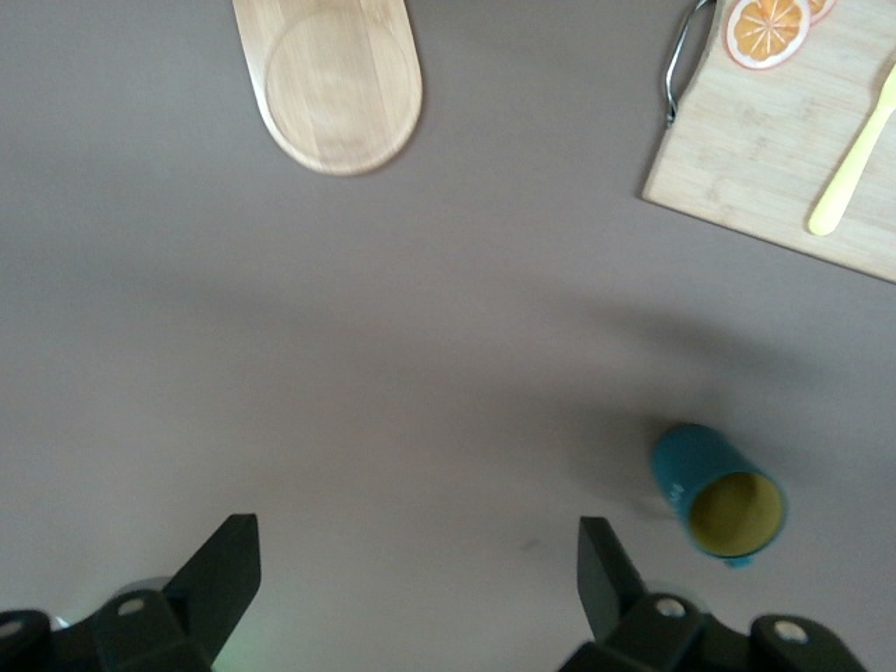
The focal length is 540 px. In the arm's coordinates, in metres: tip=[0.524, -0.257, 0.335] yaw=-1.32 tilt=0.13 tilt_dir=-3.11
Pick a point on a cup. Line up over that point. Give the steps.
Cup: pixel (751, 504)
Spot straight below the gripper: (452, 328)
Offset right in the image: about 0.253 m
Offset up in the image: about -0.141 m
Image right, in the arm's axes = (cos(yaw), sin(yaw)) = (cos(-1.32), sin(-1.32)) = (0.248, -0.969)
Image up, in the arm's axes = (-sin(yaw), cos(yaw)) = (0.969, 0.248)
Move = offset right * image right + offset up * image up = 0.253 * (0.248, -0.969) + (-0.141) * (0.969, 0.248) = (-0.074, -0.280) m
Goal = tip + move = (0.524, -0.257) + (-0.074, -0.280) = (0.450, -0.537) m
Distance to move = sqrt((-0.074)^2 + (-0.280)^2) = 0.290 m
Lined up before the move (within 0.02 m)? 0.290 >= 0.02, so no
